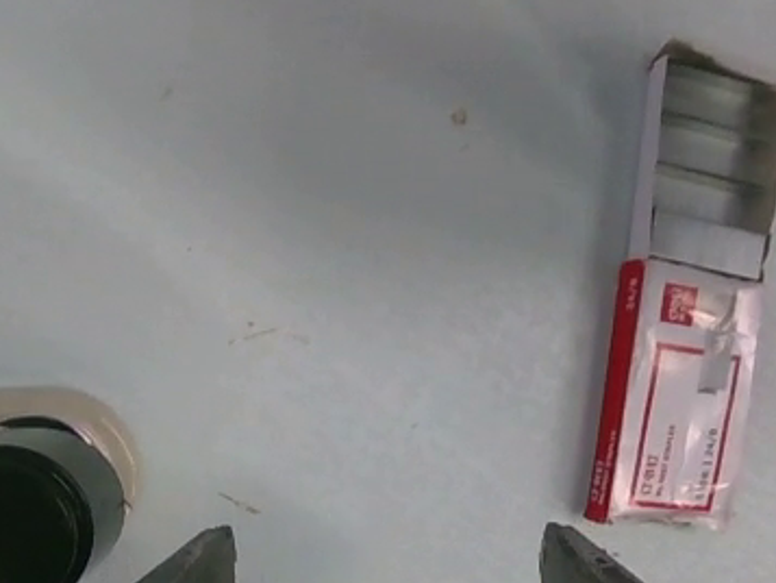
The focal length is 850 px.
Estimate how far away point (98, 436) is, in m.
0.181
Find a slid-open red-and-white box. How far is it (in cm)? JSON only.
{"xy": [677, 388], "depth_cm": 22.1}
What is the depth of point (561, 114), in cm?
21.2
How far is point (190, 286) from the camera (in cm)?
18.7
